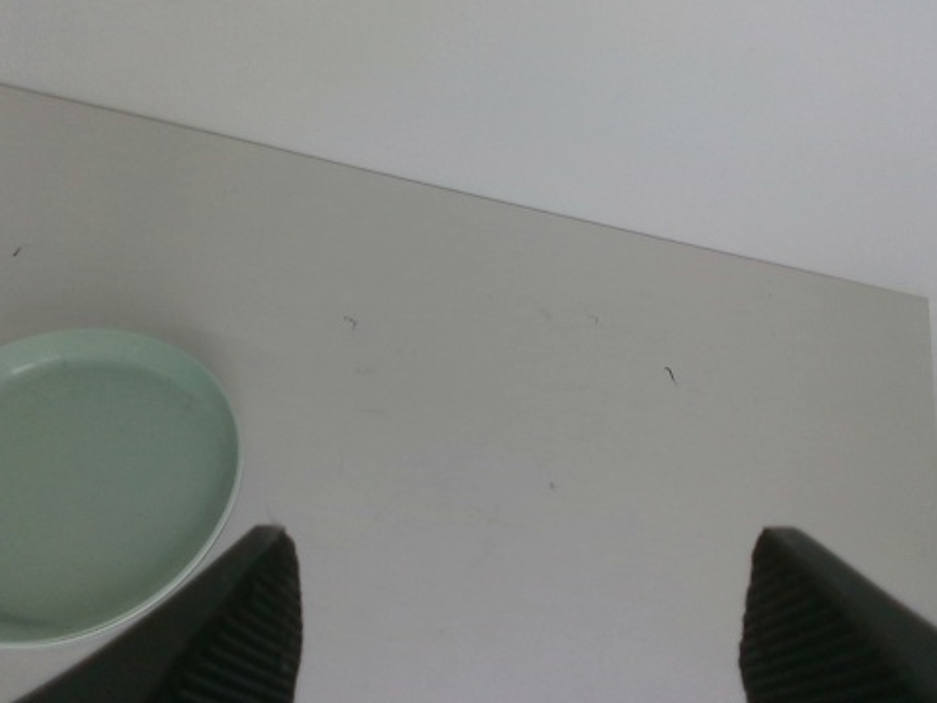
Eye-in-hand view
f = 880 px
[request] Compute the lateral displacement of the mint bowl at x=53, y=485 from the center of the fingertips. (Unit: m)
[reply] 0.242 to the left
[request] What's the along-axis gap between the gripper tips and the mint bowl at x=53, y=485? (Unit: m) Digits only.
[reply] 0.333
